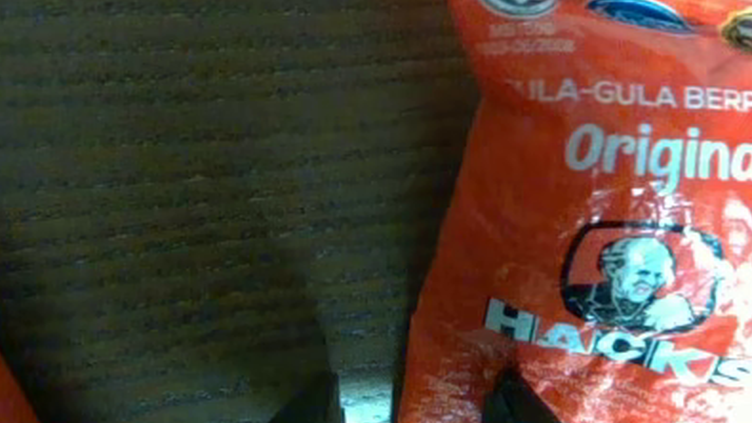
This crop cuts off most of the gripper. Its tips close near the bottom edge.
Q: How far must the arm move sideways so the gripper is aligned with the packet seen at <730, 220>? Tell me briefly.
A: 1.8 in right, roughly.
